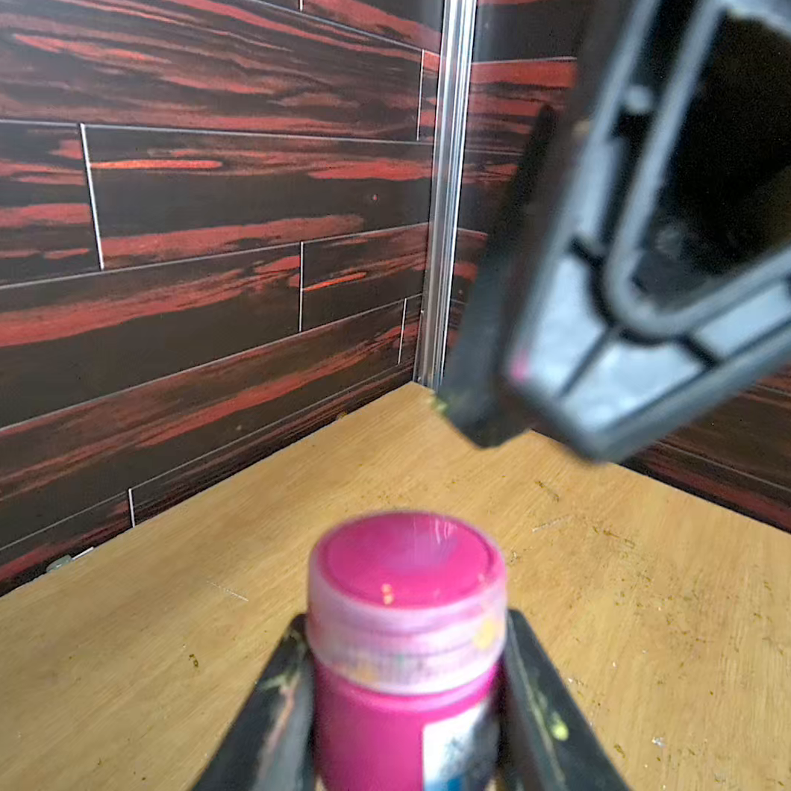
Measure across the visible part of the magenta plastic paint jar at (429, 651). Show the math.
True size ≈ 2.8 cm
Opposite edges: (313, 651), (501, 651)
Size in pixels = 501 - 313 = 188 px
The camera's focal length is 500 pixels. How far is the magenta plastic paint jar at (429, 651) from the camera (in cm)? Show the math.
Depth = focal length * true size / size in pixels = 500 * 2.8 / 188 = 7.4 cm
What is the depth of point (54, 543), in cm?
47.2
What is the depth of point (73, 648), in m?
0.399
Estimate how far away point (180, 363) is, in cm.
52.0
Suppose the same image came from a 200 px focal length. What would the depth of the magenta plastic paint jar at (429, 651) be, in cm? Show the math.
Depth = focal length * true size / size in pixels = 200 * 2.8 / 188 = 3.0 cm
